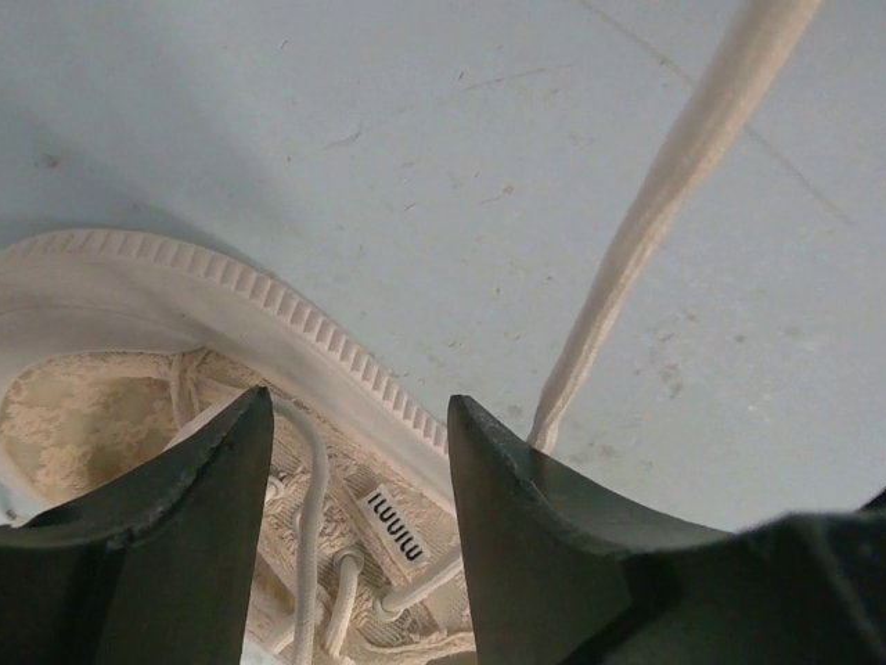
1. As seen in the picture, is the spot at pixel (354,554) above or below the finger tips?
The spot at pixel (354,554) appears below the finger tips in the picture.
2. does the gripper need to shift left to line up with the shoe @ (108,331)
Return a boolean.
True
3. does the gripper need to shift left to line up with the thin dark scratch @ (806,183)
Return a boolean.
False
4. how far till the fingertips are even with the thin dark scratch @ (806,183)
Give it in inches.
2.9 in ahead.
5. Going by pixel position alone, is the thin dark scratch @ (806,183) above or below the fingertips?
In the photo, the thin dark scratch @ (806,183) is above the fingertips.
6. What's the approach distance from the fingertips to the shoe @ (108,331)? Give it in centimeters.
The shoe @ (108,331) is 2.2 cm ahead.
